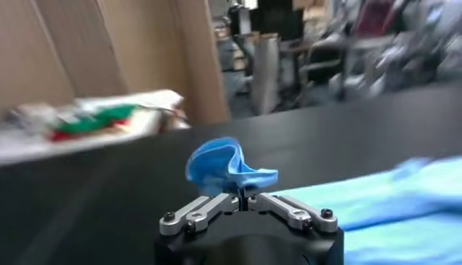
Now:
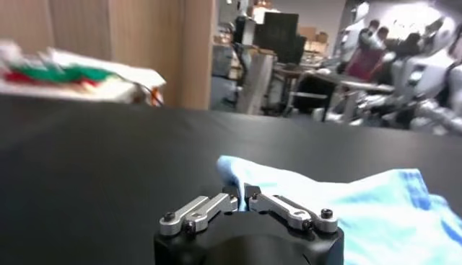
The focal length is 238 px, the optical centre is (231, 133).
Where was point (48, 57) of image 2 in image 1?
[78, 109]
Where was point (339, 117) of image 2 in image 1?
[359, 79]
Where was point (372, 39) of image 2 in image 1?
out of view
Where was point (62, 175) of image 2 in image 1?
[135, 224]
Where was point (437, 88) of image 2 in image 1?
[460, 22]
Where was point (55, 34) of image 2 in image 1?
[70, 80]
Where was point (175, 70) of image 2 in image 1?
[185, 80]
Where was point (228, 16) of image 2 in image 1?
[220, 9]
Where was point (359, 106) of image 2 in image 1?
[376, 66]
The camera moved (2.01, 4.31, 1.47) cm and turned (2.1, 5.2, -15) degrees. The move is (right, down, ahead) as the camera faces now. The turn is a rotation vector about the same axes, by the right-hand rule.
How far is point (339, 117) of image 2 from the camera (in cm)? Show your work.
Match in image 1: (359, 79)
Lens distortion: small
Corrected for the turn = (359, 79) rotated by (-2.1, -5.2, 15) degrees = (340, 121)
Shift in y = 121 - 117 = 4 px, too small to triangulate
Depth by eye ≈ 265.0 cm
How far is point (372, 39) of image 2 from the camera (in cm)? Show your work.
Match in image 1: out of view, so can't triangulate
Depth by eye ≈ 248.0 cm
